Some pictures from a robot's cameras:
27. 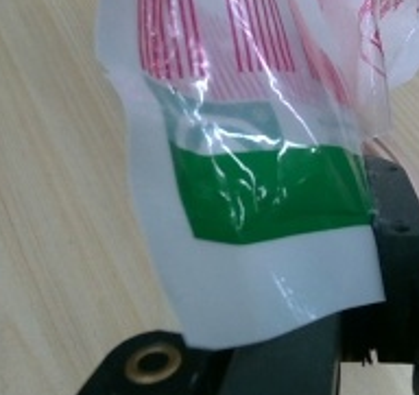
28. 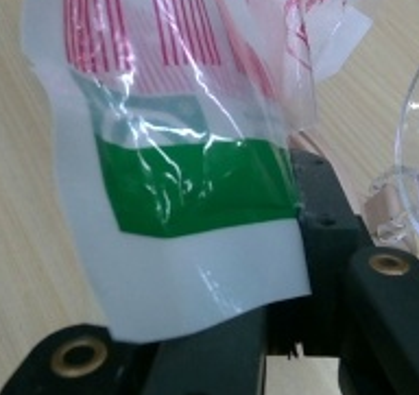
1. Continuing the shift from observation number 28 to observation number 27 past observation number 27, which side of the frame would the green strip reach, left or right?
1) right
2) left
1
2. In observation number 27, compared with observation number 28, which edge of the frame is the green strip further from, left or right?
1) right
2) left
2
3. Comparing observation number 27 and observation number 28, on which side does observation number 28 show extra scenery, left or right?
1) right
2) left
1
